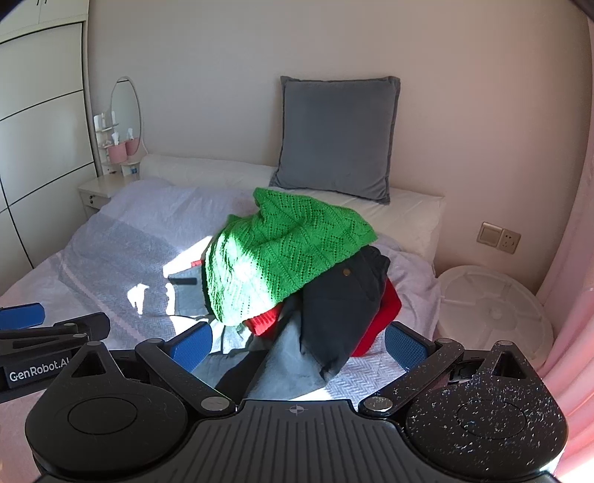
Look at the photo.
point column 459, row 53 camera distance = 60 centimeters
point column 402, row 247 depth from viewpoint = 84 centimeters
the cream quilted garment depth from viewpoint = Not in the image
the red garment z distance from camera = 62 centimeters
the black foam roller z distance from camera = Black foam roller not found
